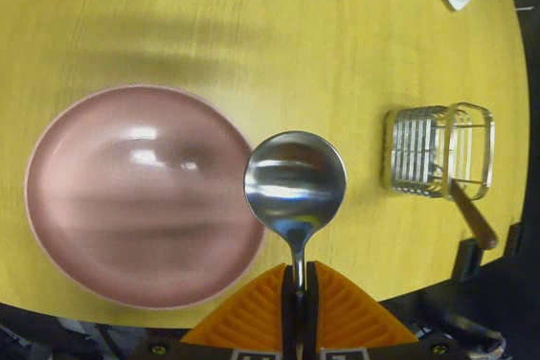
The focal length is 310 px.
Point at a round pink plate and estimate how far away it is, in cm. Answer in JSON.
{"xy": [148, 230], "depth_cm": 23.5}
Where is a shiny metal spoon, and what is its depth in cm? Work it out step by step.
Location: (293, 169)
Edges: (244, 187), (328, 223)
Apparent size = sqrt((328 - 244)^2 + (223 - 187)^2) = 91 px
True size: about 4.0 cm
Distance = focal length * true size / apparent size = 310 * 4.0 / 91 = 13.6 cm
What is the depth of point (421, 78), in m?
0.381
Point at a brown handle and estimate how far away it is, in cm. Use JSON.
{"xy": [476, 222], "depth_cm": 19.9}
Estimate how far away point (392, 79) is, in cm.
35.9
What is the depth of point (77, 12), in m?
0.212
